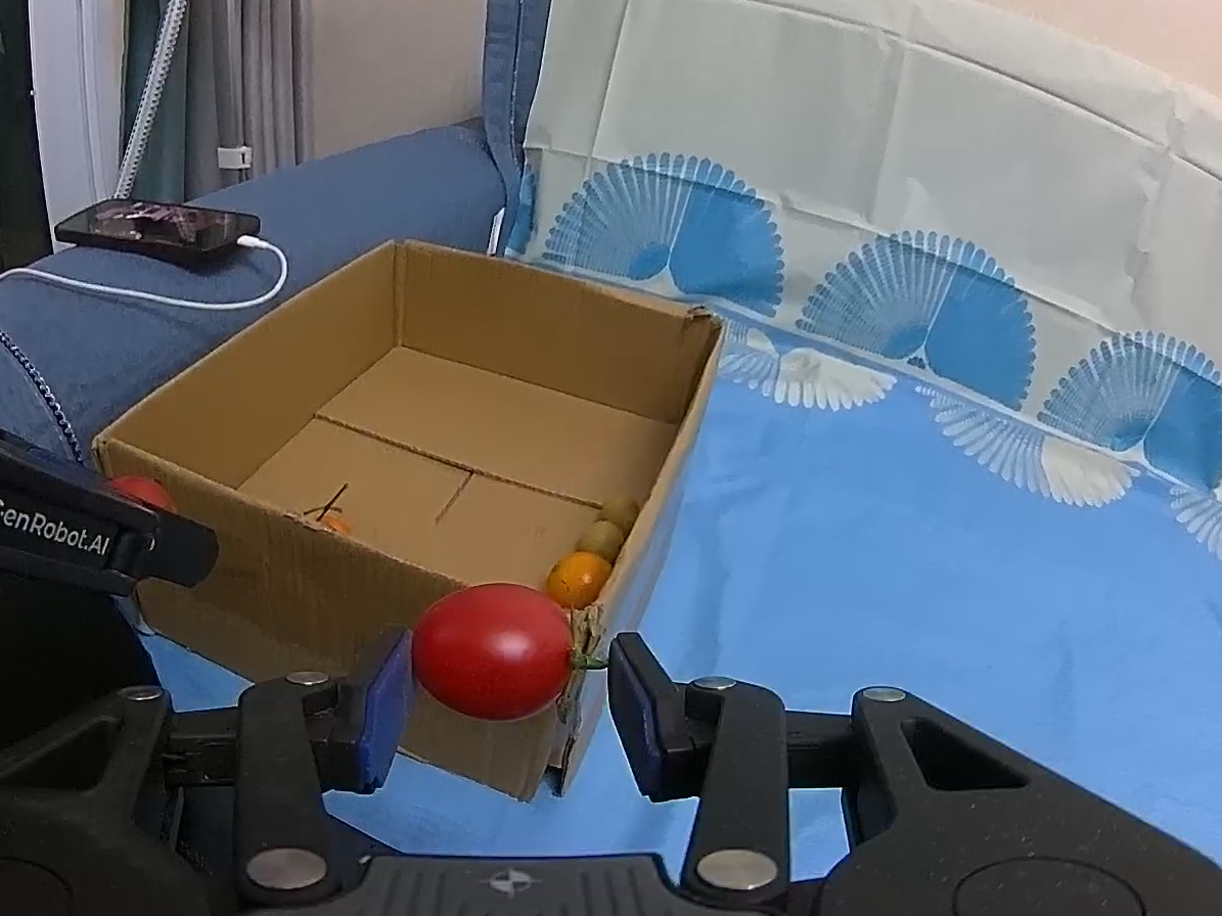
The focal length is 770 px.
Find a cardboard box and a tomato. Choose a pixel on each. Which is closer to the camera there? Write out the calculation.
Cardboard box: at (478, 399), depth: about 62.1 cm
Tomato: at (489, 648), depth: about 13.5 cm
Comparison: 13.5 < 62.1
Closer to the camera: tomato
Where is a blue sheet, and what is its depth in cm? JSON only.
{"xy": [847, 551], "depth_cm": 54.0}
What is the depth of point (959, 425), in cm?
68.9
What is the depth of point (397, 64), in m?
1.069
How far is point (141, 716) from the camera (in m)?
0.083
